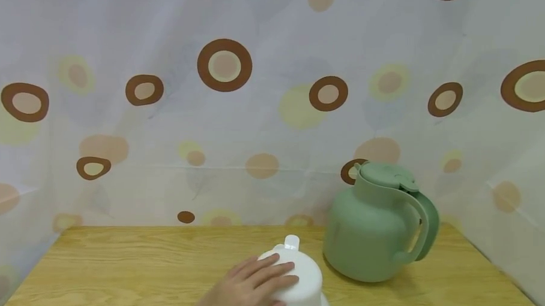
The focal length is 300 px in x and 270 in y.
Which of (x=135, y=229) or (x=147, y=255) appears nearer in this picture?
(x=147, y=255)

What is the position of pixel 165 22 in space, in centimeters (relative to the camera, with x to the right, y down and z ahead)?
(-17.9, -24.3, 50.4)

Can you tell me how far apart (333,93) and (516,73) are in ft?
1.087

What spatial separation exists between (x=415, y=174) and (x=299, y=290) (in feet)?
1.628

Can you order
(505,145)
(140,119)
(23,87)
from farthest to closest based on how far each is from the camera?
(505,145)
(140,119)
(23,87)

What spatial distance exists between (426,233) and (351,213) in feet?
0.409

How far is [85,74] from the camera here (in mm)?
508

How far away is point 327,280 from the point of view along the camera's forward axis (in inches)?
23.52

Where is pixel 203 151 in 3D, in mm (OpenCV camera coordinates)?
(-151, -4, 640)

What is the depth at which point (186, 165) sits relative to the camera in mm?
651

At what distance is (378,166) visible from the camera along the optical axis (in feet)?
1.837

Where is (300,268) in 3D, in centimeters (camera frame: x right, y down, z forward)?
(3.6, 16.3, 37.0)

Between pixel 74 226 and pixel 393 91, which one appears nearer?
pixel 393 91

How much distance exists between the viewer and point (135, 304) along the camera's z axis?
511mm

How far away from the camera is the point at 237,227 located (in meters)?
0.743

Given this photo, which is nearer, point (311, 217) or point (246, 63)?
point (246, 63)

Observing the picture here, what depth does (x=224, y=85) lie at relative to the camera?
578mm

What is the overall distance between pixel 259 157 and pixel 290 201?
15.1 cm

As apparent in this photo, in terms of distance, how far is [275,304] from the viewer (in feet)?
1.079

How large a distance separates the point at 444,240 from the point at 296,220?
35.1 centimetres

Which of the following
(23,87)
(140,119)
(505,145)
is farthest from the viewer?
(505,145)

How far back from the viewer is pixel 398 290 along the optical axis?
589 millimetres

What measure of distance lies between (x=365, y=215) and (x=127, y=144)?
503 millimetres
